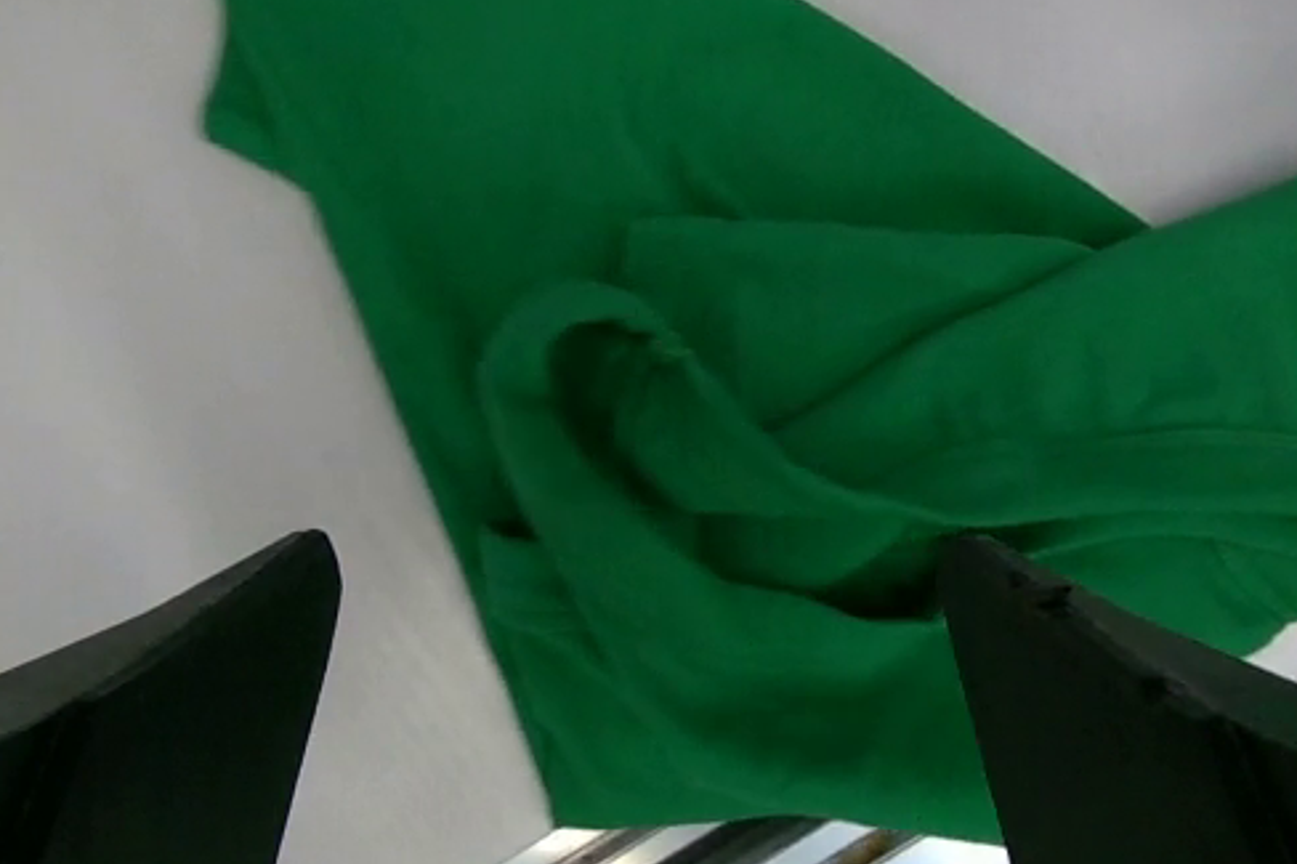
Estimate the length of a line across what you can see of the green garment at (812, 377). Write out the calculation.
Actual size ≈ 21.5 cm
Endpoints: (672, 824), (909, 71)
Size in the image = sqrt((909 - 672)^2 + (824 - 71)^2) = 789 px
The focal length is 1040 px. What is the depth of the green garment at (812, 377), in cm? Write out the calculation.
Depth = focal length * actual size / size in the image = 1040 * 21.5 / 789 = 28.3 cm
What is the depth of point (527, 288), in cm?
28.0
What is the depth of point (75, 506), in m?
0.29
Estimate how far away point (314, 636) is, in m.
0.14
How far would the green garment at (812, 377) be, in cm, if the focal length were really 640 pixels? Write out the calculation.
Depth = focal length * actual size / size in the image = 640 * 21.5 / 789 = 17.4 cm
